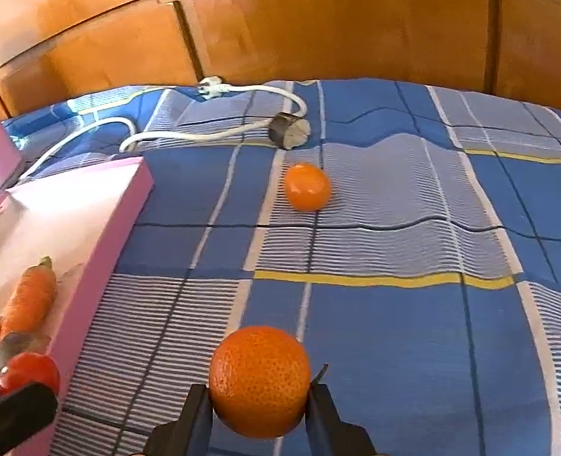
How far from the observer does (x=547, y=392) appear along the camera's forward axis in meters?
0.13

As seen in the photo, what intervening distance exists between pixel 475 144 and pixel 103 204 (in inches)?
13.66

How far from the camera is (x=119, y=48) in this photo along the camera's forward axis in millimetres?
440

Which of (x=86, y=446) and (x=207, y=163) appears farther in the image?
(x=207, y=163)

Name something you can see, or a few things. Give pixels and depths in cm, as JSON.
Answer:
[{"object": "orange mandarin", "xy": [260, 381], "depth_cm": 10.0}, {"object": "checked cloth", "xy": [474, 334], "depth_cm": 16.8}]

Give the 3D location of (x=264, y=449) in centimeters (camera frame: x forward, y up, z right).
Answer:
(13.8, -9.6, -0.6)

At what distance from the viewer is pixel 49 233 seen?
0.29 metres

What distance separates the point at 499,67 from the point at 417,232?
0.34m

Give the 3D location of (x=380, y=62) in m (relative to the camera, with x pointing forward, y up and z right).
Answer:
(0.423, 0.216, 0.128)

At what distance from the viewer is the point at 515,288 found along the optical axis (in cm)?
18.4

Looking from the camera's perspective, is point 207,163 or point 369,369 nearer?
point 369,369

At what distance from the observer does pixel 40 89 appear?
480 mm

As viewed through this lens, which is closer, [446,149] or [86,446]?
[86,446]

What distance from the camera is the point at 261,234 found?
250 mm

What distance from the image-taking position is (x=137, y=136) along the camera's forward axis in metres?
0.34

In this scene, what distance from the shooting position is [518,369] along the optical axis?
0.481ft

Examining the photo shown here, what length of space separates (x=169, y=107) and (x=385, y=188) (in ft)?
0.96

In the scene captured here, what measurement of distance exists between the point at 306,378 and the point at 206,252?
0.497ft
